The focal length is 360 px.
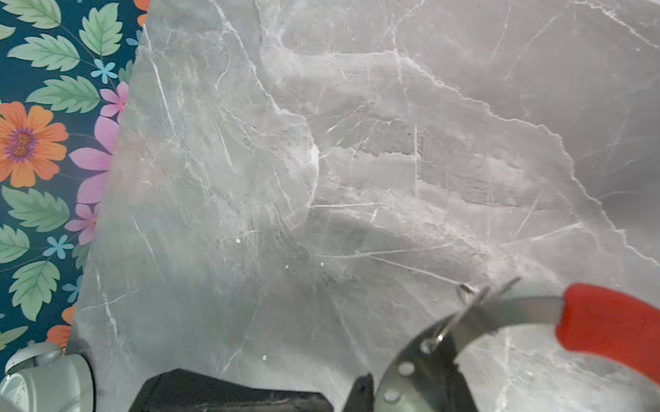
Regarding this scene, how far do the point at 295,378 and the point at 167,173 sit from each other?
287mm

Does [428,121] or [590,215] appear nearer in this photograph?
[590,215]

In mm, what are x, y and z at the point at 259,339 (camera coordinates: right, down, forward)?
(-56, 108, 339)

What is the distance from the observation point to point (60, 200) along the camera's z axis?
2.033 feet

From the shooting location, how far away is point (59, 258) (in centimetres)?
63.0

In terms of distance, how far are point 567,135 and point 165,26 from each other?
1.743ft

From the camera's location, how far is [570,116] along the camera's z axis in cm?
19.2

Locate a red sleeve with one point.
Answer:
(658, 360)

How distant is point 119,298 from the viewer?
1.655ft

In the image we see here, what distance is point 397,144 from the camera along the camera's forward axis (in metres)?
0.270

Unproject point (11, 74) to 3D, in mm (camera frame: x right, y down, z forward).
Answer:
(-402, -163, 562)

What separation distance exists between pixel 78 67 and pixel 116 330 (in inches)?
14.30

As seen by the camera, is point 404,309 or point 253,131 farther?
point 253,131

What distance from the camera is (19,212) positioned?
0.592 meters

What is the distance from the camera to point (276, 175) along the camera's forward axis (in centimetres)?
35.2

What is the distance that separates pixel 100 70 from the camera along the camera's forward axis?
2.050 feet

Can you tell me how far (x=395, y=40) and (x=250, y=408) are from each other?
25.2 centimetres

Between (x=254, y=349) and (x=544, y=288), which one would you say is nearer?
(x=544, y=288)
